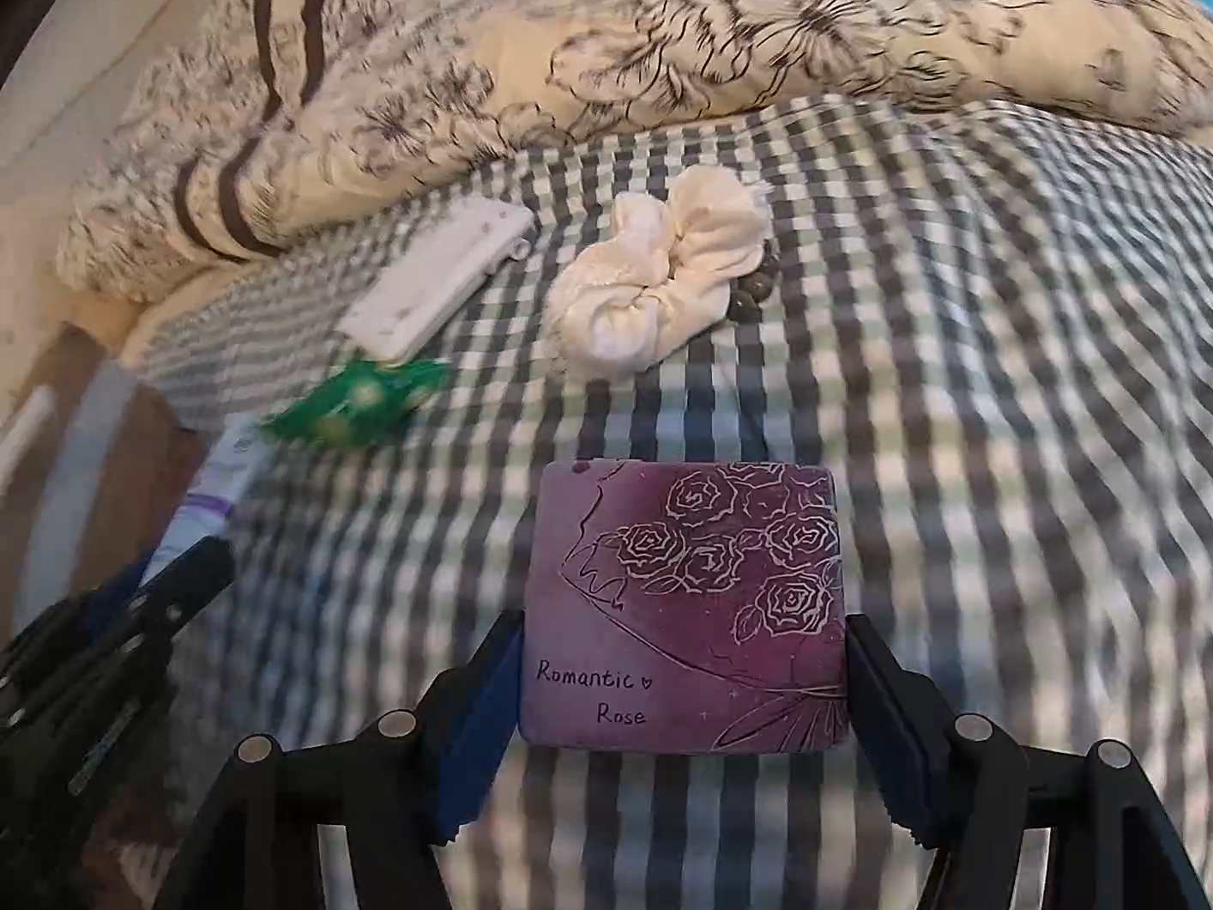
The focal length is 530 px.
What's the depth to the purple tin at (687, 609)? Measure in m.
0.11m

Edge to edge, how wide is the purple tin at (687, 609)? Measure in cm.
7cm

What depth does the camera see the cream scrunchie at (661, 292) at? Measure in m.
0.16m

